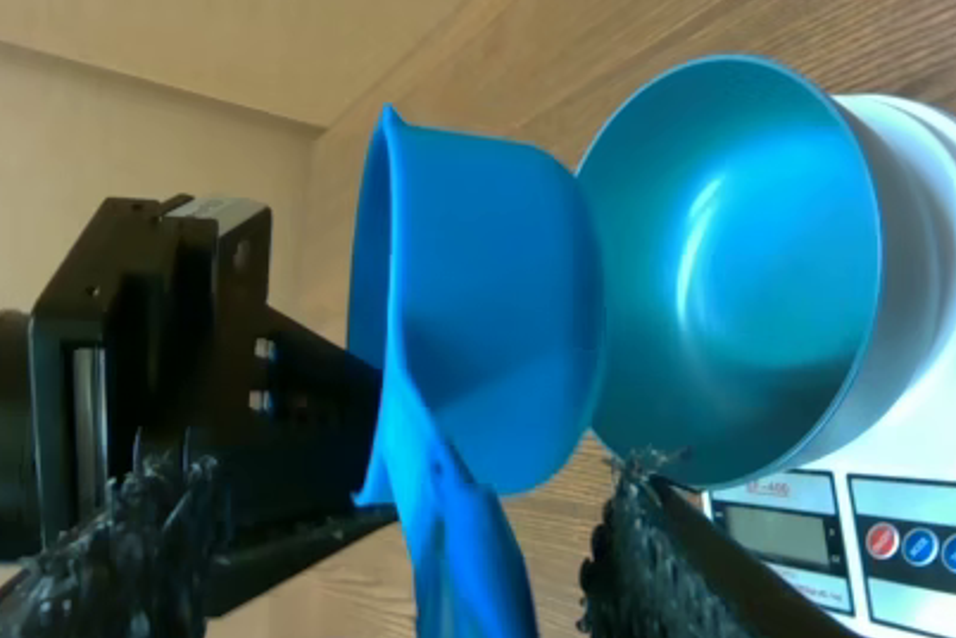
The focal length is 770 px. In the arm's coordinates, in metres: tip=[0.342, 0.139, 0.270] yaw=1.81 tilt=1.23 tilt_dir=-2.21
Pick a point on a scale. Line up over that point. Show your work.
Scale: at (921, 532)
Going straight down, the gripper lands at: (412, 505)
Offset right in the image ≈ -0.089 m, ignoring height (the point only appears right of the landing spot because of the viewpoint)
Offset up in the image ≈ -0.002 m
Image right, in the arm's axes = (cos(yaw), sin(yaw)) = (cos(1.81), sin(1.81)) = (-0.237, 0.972)
Image up, in the arm's axes = (-sin(yaw), cos(yaw)) = (-0.972, -0.237)
Move = offset right × image right + offset up × image up = -0.089 × (-0.237, 0.972) + (-0.002) × (-0.972, -0.237) = (0.023, -0.086) m
Target = tip + move = (0.342, 0.139) + (0.023, -0.086) = (0.365, 0.053) m
Length of the move = √(0.023² + (-0.086)²) = 0.089 m
Lined up already (within 0.02 m)? 0.089 ≥ 0.02, so no
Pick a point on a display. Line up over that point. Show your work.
Display: at (778, 534)
Going straight down, the gripper lands at: (412, 505)
Offset right in the image ≈ -0.152 m, ignoring height (the point only appears right of the landing spot because of the viewpoint)
Offset up in the image ≈ -0.002 m
Image right, in the arm's axes = (cos(yaw), sin(yaw)) = (cos(1.81), sin(1.81)) = (-0.237, 0.972)
Image up, in the arm's axes = (-sin(yaw), cos(yaw)) = (-0.972, -0.237)
Move = offset right × image right + offset up × image up = -0.152 × (-0.237, 0.972) + (-0.002) × (-0.972, -0.237) = (0.038, -0.147) m
Target = tip + move = (0.342, 0.139) + (0.038, -0.147) = (0.380, -0.008) m
Length of the move = √(0.038² + (-0.147)²) = 0.152 m
Lined up already (within 0.02 m)? 0.152 ≥ 0.02, so no
